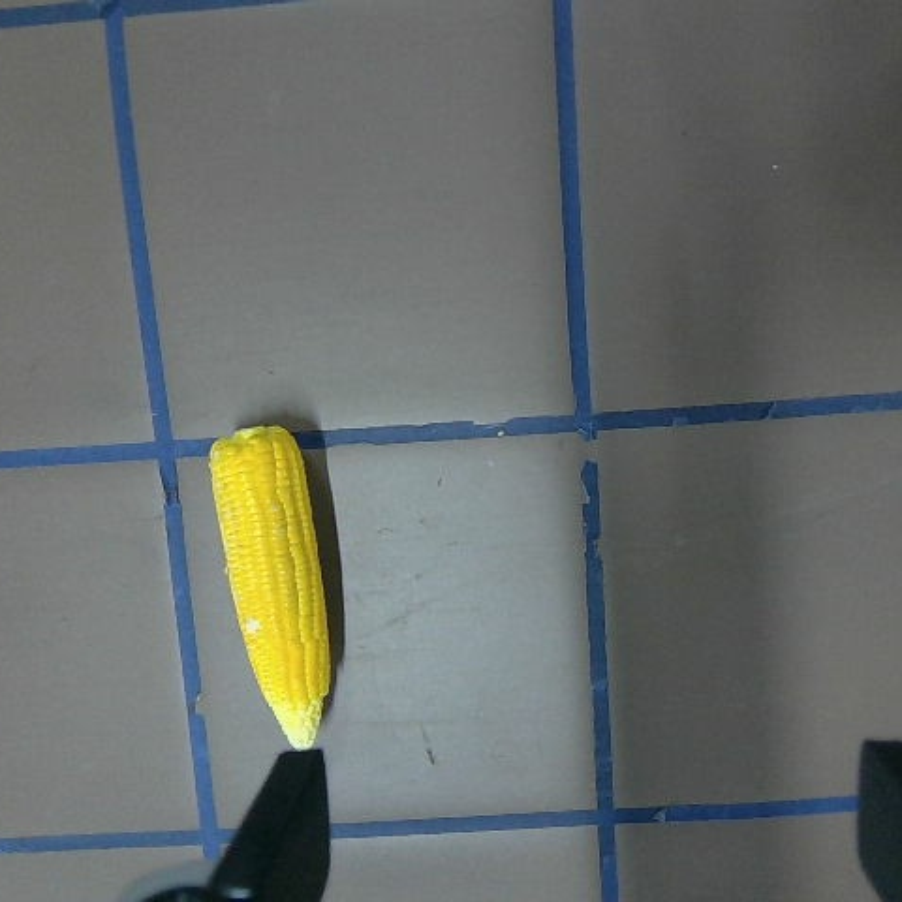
Quick one: lateral offset from the jaws to the corn at column 260, row 487?
A) 15.2 cm left
B) 15.2 cm right
=> A
What vertical jog, in the tool frame, puts the fingertips in line with the corn at column 260, row 487?
=> 0.5 cm up
Along the gripper's pointing direction, how far is the fingertip plane from the corn at column 260, row 487?
A) 62.1 cm
B) 30.5 cm
=> B
